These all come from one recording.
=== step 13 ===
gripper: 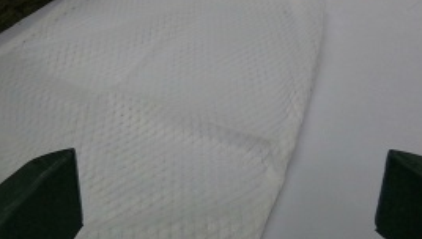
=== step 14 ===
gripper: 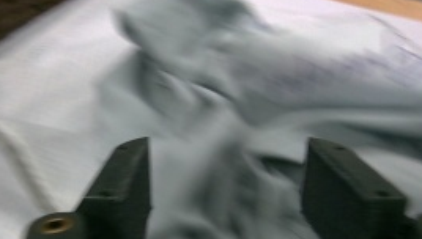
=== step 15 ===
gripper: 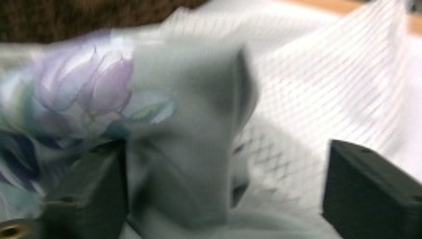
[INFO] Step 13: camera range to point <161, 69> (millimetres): 282
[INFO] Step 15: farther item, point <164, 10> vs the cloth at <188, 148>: point <164, 10>
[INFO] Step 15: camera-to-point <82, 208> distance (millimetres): 67
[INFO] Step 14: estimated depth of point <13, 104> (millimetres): 261
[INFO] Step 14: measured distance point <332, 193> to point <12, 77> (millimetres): 286
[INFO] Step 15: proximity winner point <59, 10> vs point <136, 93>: point <136, 93>
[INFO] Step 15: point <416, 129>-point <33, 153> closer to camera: point <33, 153>
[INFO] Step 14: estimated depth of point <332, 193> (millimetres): 84
